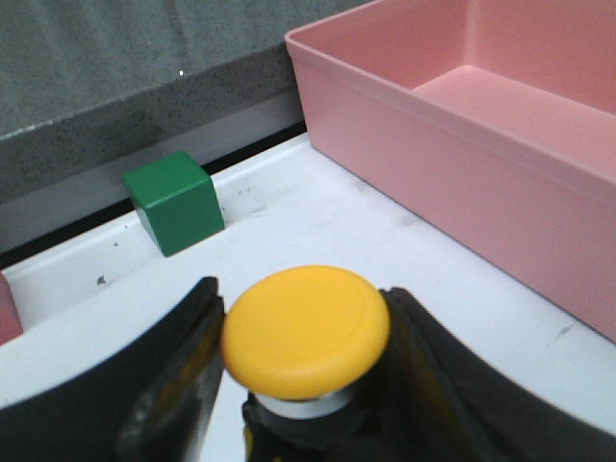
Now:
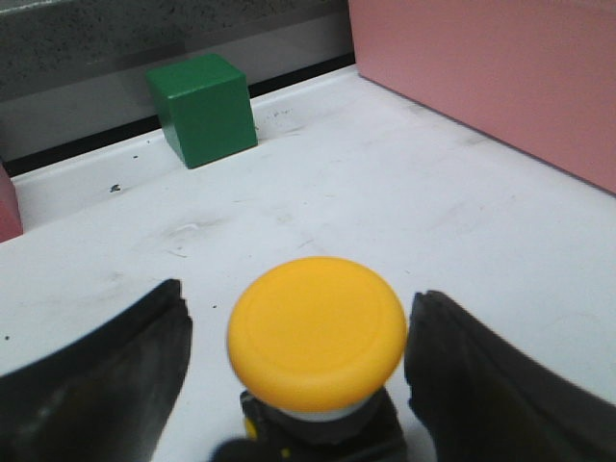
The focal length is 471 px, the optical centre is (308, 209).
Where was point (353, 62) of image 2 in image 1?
[306, 131]
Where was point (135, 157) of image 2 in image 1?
[115, 244]
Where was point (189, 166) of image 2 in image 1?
[165, 254]
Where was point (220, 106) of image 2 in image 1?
[191, 205]
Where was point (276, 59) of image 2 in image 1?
[237, 138]
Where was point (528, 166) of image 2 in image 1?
[451, 249]
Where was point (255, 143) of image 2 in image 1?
[223, 227]
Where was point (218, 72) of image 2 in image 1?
[187, 174]
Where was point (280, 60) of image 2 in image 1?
[241, 138]
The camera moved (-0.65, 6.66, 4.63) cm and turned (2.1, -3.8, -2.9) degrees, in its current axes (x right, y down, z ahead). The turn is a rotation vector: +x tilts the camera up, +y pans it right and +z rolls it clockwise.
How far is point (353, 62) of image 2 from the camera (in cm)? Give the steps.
In image 1: (306, 131)
Lens distortion: small
With the camera's turn undone = (306, 131) rotated by (-2.1, 3.8, 2.9) degrees = (341, 149)
Shift in y = 149 - 62 = 87 px
Pixels from centre = 149 - 209 = -60 px
Depth = (focal length * move down - pixels from centre * move ahead) / shift = (471 * 6.66 - (-60) * 4.63) / 87 = (3136.86 - (-277.8)) / 87 = 3414.66 / 87 = 39.2 cm
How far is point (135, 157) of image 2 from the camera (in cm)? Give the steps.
In image 1: (115, 244)
Lens distortion: small
With the camera's turn undone = (115, 244) rotated by (-2.1, 3.8, 2.9) degrees = (148, 252)
Shift in y = 252 - 157 = 95 px
Pixels from centre = 252 - 209 = 43 px
Depth = (focal length * move down - pixels from centre * move ahead) / shift = (471 * 6.66 - 43 * 4.63) / 95 = (3136.86 - 199.09) / 95 = 2937.77 / 95 = 30.9 cm
